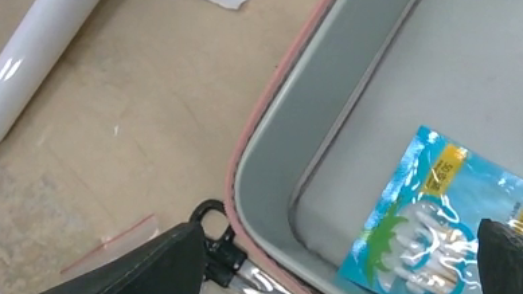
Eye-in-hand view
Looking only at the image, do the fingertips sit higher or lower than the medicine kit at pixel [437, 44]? lower
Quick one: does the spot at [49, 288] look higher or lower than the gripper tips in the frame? lower
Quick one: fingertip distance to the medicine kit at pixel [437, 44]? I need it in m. 0.204
